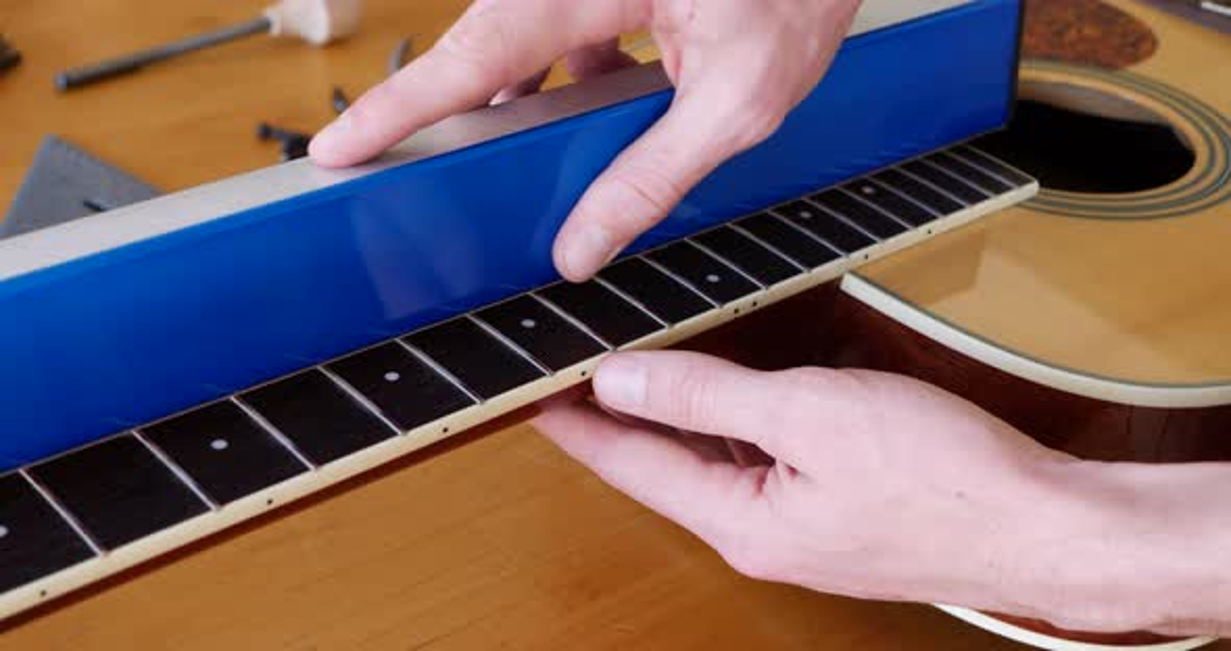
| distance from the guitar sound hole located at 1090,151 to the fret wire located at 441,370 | 15 in |
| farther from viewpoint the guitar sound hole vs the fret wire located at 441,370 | the guitar sound hole |
